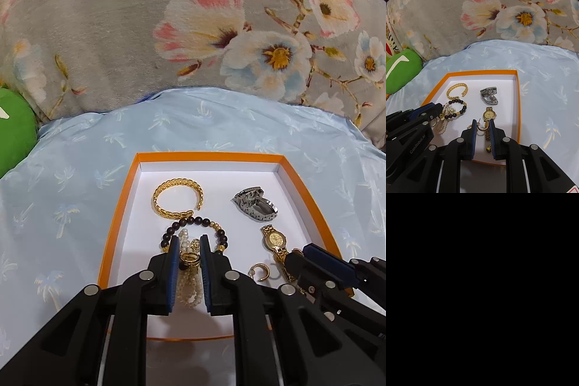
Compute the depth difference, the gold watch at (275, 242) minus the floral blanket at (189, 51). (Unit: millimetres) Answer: About -120 millimeters
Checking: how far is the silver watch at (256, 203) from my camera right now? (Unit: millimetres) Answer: About 197 millimeters
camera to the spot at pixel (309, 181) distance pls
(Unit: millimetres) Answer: About 239 millimeters
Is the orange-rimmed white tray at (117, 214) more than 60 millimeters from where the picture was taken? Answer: Yes
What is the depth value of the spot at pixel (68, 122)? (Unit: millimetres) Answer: About 324 millimeters
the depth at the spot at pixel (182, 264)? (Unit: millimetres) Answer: About 138 millimeters
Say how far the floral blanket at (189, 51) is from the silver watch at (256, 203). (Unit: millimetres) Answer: About 317 millimeters
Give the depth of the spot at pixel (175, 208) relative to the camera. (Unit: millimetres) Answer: About 200 millimeters
